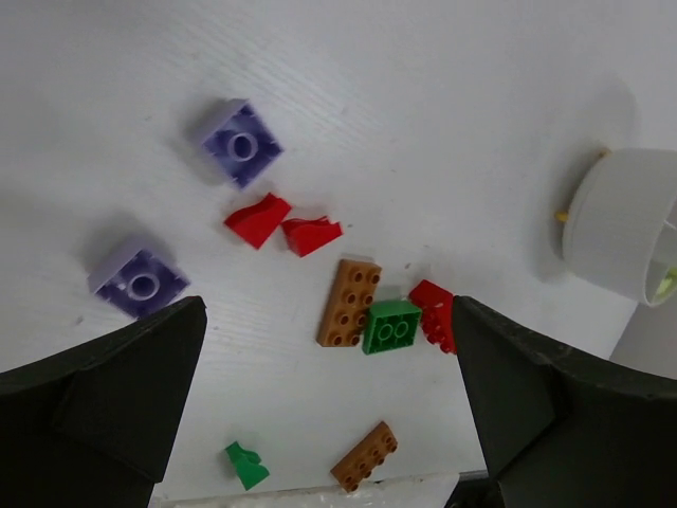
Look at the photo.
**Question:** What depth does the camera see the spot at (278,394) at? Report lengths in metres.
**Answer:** It's roughly 0.295 m from the lens.

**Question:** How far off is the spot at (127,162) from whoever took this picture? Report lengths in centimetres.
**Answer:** Around 19.2 cm.

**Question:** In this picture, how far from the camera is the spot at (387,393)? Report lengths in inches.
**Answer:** It's roughly 14.5 in from the lens.

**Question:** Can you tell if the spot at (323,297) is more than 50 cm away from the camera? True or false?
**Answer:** false

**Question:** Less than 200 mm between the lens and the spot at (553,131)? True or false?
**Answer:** false

